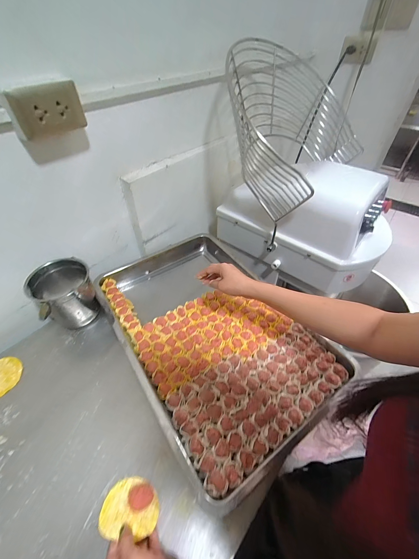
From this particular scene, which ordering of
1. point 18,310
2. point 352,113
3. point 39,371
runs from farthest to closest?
point 352,113 → point 18,310 → point 39,371

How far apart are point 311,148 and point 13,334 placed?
3.531 ft

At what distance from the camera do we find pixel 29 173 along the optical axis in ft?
1.996

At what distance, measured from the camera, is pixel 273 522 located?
0.929 metres

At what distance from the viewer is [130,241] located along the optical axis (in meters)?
0.750

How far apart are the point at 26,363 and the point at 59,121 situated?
505 mm

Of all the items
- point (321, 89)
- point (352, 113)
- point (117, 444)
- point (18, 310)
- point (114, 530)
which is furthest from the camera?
point (352, 113)

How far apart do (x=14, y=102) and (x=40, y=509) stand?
0.656 metres

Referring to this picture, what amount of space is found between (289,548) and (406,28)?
1.877 meters

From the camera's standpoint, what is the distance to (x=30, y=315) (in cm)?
64.1

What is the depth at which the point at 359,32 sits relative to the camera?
83.9 cm

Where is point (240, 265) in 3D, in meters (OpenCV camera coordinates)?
(0.091, -0.042, 0.701)

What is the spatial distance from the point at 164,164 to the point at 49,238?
0.389 meters

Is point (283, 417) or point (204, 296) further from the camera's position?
point (204, 296)

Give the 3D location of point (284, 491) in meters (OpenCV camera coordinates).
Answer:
(0.313, 0.884, 1.009)

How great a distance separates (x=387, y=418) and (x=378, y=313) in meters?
0.190

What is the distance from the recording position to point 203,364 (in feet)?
1.682

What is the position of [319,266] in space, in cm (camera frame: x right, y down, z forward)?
(32.4, -3.8, 71.4)

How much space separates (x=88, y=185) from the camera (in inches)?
25.40

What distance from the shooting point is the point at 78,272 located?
2.036 feet

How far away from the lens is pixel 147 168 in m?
0.676

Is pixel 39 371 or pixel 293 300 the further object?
pixel 39 371

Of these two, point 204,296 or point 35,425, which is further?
point 204,296
